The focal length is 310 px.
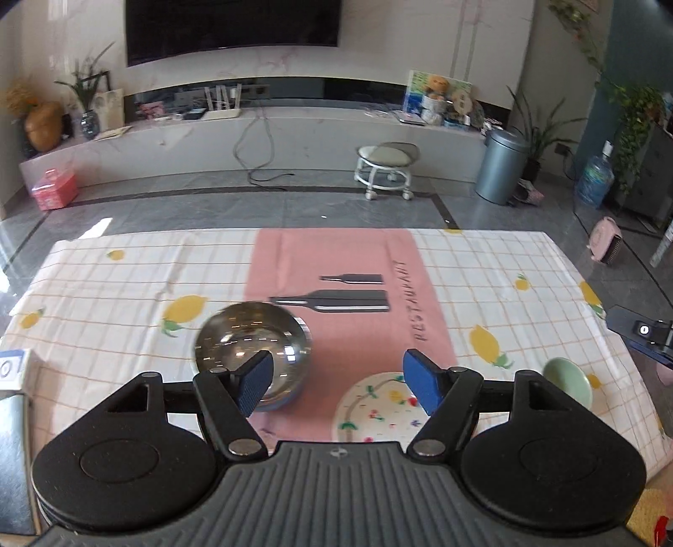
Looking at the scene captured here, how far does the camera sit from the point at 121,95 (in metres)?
1.298

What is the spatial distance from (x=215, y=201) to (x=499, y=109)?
177.4 centimetres

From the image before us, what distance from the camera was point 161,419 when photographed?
2.49 inches

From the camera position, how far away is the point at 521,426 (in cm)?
6.0

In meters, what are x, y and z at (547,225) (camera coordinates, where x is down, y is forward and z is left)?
(-0.315, 1.489, -1.205)

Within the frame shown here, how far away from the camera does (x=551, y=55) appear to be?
4.202 ft

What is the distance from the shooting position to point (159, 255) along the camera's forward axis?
0.488 m

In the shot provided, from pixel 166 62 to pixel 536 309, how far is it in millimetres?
1992

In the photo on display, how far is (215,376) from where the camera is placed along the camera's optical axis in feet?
0.308

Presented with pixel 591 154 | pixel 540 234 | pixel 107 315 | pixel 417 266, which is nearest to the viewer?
pixel 107 315

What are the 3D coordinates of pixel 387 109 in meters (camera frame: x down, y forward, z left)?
(-1.005, 1.631, -0.291)

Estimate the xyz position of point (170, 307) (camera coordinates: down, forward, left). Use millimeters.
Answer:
(39, 411, 242)

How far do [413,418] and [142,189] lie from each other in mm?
1716

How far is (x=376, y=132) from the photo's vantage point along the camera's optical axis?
1488mm

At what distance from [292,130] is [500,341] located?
142.0cm

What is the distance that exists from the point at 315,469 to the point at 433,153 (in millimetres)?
1769

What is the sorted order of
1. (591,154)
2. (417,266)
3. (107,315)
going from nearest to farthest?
(107,315)
(417,266)
(591,154)

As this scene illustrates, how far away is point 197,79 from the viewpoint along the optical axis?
4.485 feet

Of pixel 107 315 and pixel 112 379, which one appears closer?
pixel 112 379

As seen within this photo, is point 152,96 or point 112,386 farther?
point 152,96

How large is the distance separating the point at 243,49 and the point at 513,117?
5.598ft

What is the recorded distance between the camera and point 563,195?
6.040 feet

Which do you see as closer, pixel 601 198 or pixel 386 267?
pixel 386 267
